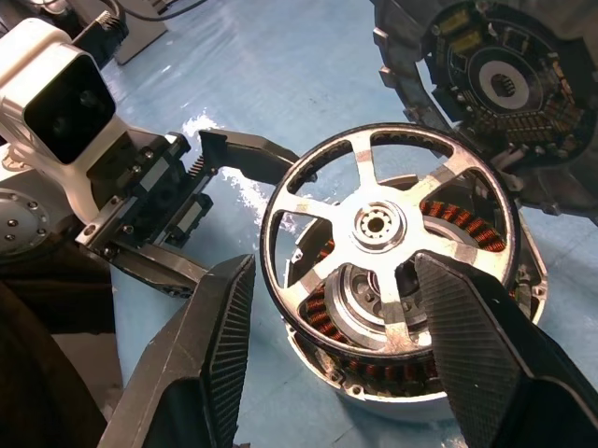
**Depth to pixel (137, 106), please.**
486 mm

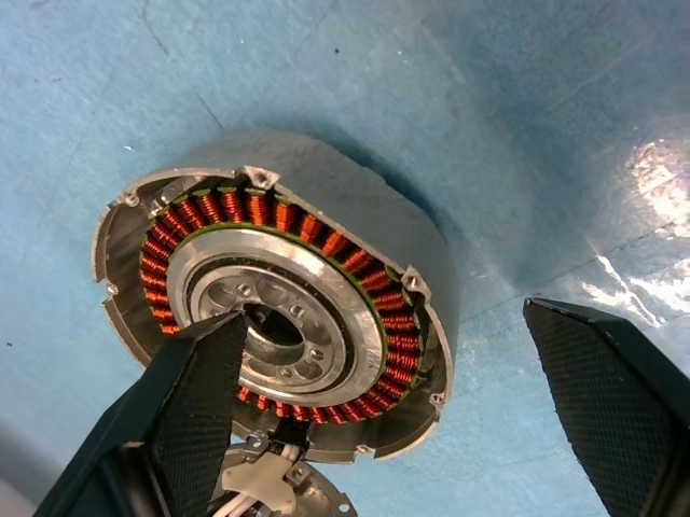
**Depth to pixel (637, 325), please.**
111 mm

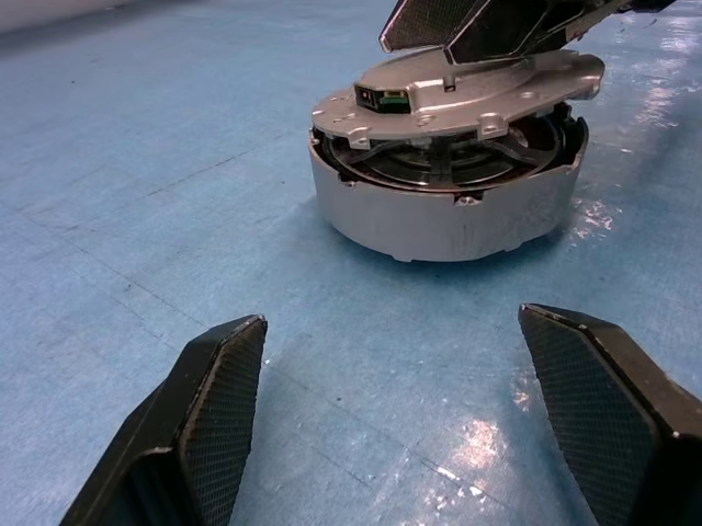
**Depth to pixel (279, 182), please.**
190 mm

